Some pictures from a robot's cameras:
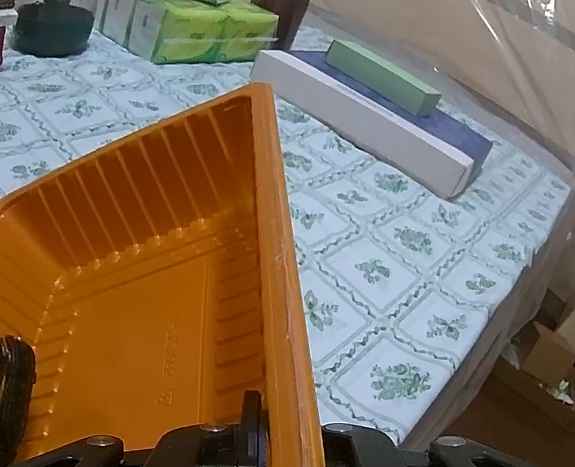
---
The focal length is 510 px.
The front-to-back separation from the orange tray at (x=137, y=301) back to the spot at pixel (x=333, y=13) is 141.3 centimetres.
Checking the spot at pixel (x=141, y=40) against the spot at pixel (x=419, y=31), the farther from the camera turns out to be the spot at pixel (x=419, y=31).
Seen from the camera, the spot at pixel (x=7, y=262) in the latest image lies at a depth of 28.6 centimetres.
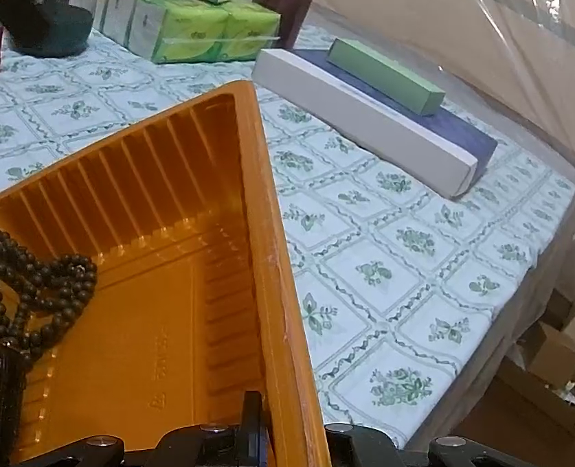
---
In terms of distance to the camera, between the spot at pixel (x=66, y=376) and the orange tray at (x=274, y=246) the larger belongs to the spot at pixel (x=66, y=376).
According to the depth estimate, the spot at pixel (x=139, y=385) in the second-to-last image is 20.5 centimetres from the camera.
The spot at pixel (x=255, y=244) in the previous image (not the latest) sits 25.6 centimetres from the camera.
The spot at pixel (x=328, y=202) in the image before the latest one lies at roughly 52.7 centimetres from the camera.
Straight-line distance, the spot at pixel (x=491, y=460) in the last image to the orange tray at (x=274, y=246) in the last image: 8.6 centimetres.
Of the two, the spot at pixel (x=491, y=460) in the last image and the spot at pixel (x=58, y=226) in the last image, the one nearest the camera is the spot at pixel (x=491, y=460) in the last image.
